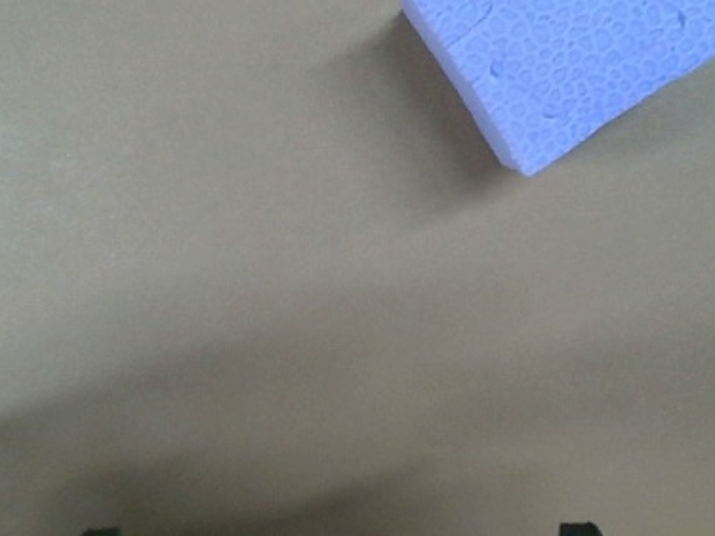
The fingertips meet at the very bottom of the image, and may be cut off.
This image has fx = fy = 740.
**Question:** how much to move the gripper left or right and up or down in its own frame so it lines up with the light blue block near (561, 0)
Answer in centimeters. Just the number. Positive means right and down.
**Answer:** (4.8, -11.7)

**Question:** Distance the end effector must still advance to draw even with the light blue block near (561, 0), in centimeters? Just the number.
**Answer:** 1.1

